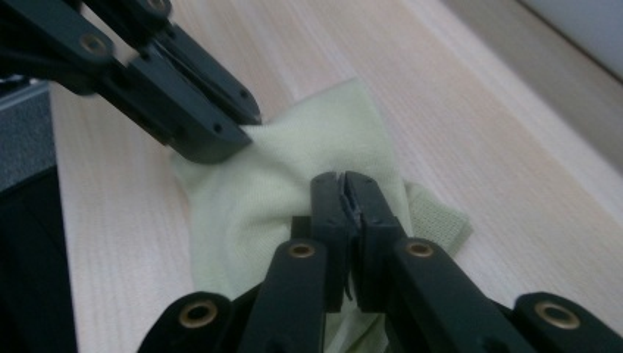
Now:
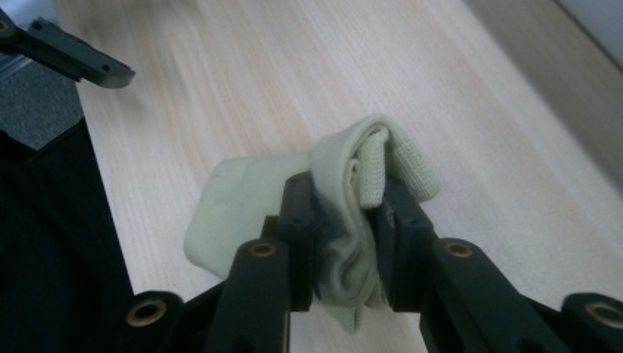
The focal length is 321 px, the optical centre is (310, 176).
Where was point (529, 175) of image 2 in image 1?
[600, 240]
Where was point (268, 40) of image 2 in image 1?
[284, 83]
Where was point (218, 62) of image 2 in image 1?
hidden
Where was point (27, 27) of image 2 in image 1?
moved
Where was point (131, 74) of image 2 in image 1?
moved
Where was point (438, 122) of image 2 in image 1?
[484, 177]
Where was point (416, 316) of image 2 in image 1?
out of view
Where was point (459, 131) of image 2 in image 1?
[508, 187]
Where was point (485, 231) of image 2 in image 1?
hidden
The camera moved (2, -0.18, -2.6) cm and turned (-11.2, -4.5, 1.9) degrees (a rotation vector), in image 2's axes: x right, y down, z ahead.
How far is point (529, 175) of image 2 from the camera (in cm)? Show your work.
Same point in image 1: (600, 240)
Lens distortion: small
Without the rotation = (600, 240) rotated by (11.2, 4.5, -1.9) degrees = (645, 168)
Disparity in x = 645 − 529 = 116 px
Pixels from centre = 645 − 310 = 335 px
Depth = (focal length × move right − pixels from centre × move ahead) / disparity = (321 × 2 − 335 × (-2.6)) / 116 = (642 − (-871)) / 116 = 1513 / 116 = 13.0 cm
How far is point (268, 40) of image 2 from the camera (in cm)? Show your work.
Same point in image 1: (284, 83)
Lens distortion: small
Without the rotation = (284, 83) rotated by (11.2, 4.5, -1.9) degrees = (304, 11)
Disparity in x = 304 − 268 = 36 px
Pixels from centre = 304 − 310 = -6 px
Depth = (focal length × move right − pixels from centre × move ahead) / disparity = (321 × 2 − (-6) × (-2.6)) / 36 = (642 − 15.6) / 36 = 626.4 / 36 = 17.4 cm
